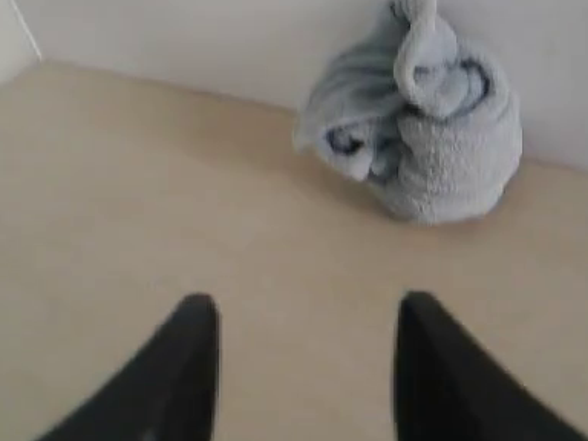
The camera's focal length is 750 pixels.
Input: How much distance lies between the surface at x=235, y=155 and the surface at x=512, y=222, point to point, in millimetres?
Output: distance from the surface at x=235, y=155 to the surface at x=512, y=222 is roughly 292 millimetres
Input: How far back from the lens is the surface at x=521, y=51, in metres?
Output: The z-distance from the camera to the surface at x=521, y=51 is 0.569 metres.
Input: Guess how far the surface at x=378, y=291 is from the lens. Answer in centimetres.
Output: The surface at x=378, y=291 has a depth from the camera of 56.6 centimetres.
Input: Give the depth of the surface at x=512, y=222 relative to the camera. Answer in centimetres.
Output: The estimated depth of the surface at x=512, y=222 from the camera is 58.3 centimetres.
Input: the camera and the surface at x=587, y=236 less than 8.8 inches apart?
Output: No
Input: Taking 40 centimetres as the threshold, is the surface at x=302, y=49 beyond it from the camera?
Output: Yes
